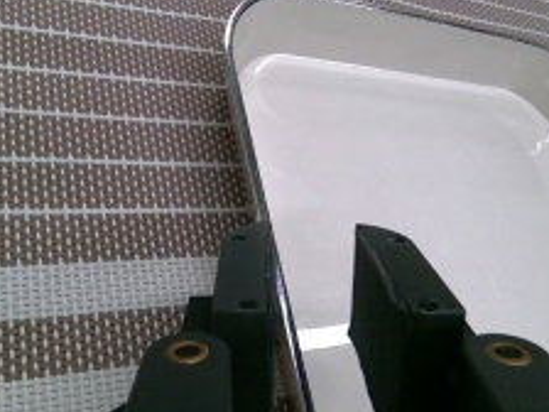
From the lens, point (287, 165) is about 15 cm away.
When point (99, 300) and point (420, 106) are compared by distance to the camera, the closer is point (99, 300).
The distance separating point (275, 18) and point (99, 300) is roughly 10 cm.
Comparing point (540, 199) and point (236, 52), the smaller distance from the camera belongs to point (236, 52).
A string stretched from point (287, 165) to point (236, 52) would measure 4 cm.
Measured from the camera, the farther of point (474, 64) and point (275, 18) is point (474, 64).
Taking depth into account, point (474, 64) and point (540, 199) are 5 cm apart.
